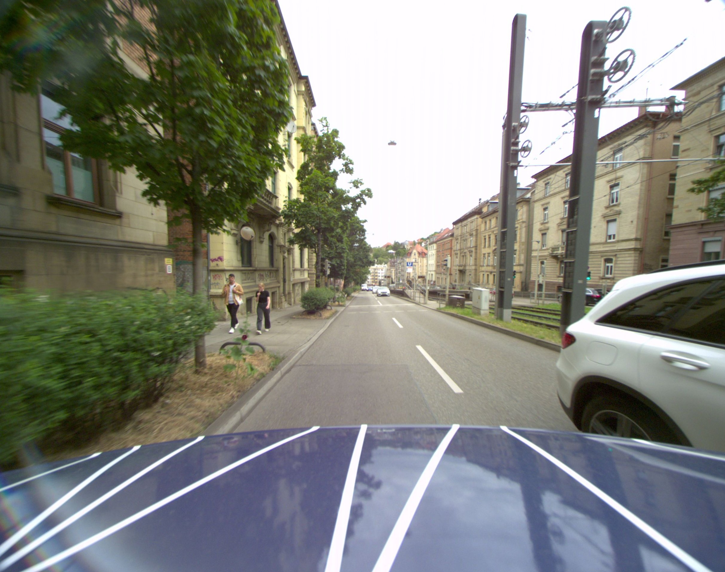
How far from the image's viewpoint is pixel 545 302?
112 inches

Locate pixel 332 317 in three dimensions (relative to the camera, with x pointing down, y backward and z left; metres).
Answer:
(1.53, -13.16, 1.47)

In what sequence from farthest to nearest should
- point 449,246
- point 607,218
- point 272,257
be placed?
point 449,246 → point 607,218 → point 272,257

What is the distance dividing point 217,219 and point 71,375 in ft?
8.98

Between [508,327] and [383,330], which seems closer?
[508,327]

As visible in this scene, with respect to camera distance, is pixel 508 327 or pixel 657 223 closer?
pixel 508 327

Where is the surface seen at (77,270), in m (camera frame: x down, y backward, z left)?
(-0.27, -4.89, 5.07)

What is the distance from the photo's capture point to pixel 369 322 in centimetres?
1291

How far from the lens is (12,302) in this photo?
406cm

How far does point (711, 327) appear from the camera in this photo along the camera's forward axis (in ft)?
4.77

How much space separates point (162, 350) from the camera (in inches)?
92.5

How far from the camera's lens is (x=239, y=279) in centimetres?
1135

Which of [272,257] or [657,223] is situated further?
[657,223]

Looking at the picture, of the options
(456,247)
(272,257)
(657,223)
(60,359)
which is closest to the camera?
(60,359)

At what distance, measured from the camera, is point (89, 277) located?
5.13 meters

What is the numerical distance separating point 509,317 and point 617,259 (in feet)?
101

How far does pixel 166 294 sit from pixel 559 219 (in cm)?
3953

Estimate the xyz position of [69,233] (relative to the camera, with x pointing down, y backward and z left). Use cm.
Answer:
(-92, -488, 520)

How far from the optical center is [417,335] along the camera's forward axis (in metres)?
9.07

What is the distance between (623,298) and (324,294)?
1099 cm

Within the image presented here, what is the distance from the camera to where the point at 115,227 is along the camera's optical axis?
5.74m

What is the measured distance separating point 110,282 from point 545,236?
139ft

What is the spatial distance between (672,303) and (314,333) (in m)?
8.70
